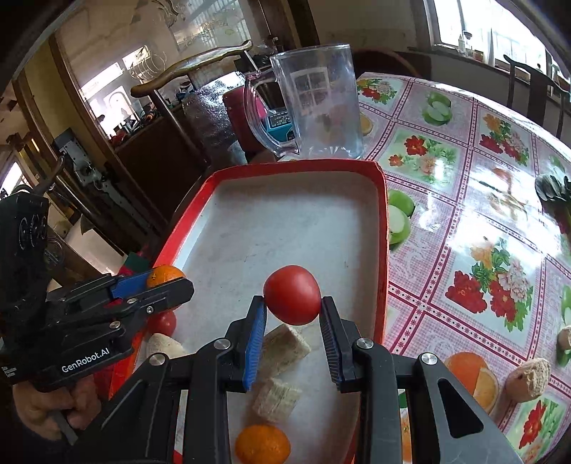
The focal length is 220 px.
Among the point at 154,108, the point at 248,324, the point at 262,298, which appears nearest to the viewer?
the point at 248,324

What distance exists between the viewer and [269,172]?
248mm

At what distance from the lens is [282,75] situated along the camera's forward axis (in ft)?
0.551

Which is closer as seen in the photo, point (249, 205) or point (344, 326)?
point (344, 326)

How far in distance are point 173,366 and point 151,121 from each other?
1118 mm

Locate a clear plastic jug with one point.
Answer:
(321,104)

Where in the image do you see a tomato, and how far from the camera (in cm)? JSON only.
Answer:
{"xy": [293, 294], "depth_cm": 10.7}

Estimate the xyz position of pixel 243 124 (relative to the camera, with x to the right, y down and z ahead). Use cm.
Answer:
(-8.6, -22.2, 35.0)

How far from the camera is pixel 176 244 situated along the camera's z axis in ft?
0.705

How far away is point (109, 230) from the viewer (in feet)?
2.680

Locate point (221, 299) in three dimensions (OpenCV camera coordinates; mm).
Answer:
(-62, 48, 184)

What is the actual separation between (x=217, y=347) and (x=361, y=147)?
24.6 centimetres

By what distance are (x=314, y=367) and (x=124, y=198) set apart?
117.3 cm

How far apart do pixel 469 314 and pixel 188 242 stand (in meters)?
0.280

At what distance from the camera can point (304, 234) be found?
20.2cm

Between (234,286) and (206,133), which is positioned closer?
(234,286)

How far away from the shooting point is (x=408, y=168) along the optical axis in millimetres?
226

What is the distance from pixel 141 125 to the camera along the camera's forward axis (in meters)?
0.761

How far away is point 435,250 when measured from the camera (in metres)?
0.160
